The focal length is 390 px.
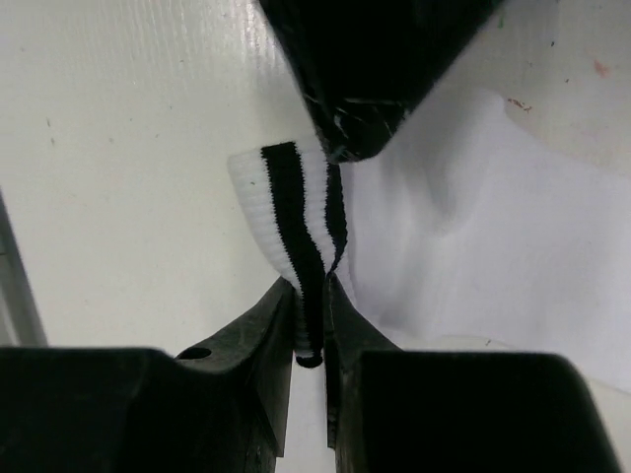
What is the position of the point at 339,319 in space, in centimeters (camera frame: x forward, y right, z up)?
(9.7, 0.4, -2.1)

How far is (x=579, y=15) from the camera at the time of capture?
0.417ft

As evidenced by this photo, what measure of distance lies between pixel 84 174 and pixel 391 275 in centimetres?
14.2

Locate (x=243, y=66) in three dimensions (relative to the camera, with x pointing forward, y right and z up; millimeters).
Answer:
(147, -31, 64)

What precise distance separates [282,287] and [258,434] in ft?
0.189

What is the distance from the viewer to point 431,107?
14.2 cm

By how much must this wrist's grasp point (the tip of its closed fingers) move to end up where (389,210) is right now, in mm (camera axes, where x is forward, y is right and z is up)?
(6, 32, 28)

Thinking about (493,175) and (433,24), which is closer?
(433,24)

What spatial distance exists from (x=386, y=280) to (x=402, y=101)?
0.333ft

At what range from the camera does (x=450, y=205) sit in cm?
15.1

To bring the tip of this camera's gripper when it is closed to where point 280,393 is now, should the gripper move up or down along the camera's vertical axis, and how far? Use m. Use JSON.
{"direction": "down", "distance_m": 0.023}

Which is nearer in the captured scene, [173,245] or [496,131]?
[496,131]

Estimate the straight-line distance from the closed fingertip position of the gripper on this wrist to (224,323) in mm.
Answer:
58

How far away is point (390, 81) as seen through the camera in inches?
2.78

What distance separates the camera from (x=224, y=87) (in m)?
0.150

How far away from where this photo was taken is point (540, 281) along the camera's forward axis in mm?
154

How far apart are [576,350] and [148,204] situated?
0.634 ft

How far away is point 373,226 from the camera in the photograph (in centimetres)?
15.8

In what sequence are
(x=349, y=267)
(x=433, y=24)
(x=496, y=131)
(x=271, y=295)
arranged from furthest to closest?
(x=349, y=267) > (x=496, y=131) > (x=271, y=295) > (x=433, y=24)

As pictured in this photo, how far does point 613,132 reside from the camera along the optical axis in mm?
136

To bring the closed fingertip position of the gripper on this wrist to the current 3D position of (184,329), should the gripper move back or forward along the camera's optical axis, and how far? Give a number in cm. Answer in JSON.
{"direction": "forward", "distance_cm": 3.7}

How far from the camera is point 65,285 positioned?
189 millimetres

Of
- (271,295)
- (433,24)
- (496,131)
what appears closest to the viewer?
(433,24)

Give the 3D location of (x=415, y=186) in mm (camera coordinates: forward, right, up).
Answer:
(151, 36, 19)

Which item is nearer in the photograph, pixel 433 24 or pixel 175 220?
pixel 433 24

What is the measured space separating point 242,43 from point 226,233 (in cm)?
7.6
